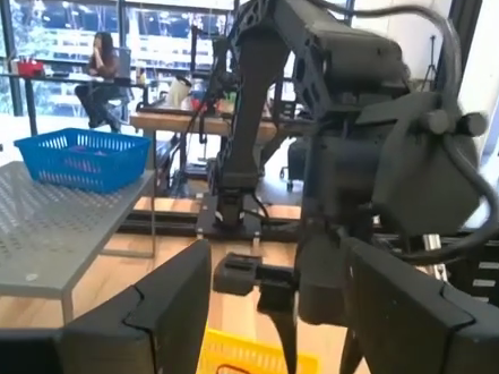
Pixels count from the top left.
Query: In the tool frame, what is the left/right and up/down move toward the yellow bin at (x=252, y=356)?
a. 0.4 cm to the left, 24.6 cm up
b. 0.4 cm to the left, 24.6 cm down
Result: b
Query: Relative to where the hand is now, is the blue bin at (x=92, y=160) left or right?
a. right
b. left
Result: b
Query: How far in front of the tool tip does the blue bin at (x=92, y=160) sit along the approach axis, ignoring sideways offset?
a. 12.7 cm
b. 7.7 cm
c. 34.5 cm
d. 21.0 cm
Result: c
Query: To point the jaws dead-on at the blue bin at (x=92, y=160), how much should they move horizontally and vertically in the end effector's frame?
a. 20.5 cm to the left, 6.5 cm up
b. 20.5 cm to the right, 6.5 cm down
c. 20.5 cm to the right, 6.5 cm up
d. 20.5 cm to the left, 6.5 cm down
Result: d
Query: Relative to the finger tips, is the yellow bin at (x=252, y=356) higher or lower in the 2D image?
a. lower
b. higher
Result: a
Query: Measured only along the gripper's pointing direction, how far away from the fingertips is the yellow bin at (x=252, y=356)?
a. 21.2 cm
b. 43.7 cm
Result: a
